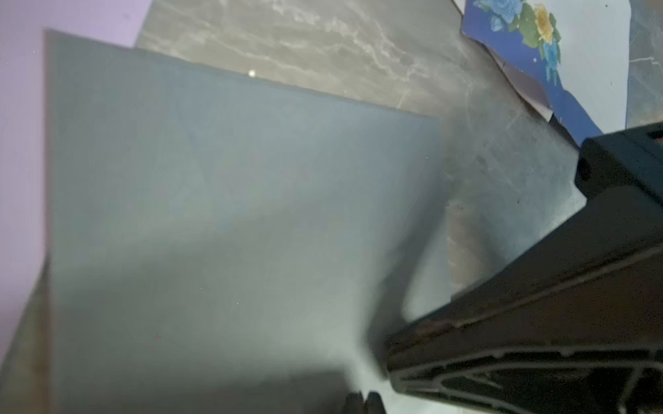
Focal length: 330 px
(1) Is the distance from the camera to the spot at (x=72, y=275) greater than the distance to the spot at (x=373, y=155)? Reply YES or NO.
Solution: NO.
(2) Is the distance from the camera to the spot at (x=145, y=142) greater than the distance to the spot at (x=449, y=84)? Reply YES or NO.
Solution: NO.
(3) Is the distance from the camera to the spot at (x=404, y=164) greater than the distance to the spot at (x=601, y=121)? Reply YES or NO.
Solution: NO.
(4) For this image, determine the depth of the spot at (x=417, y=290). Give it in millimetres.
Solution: 111
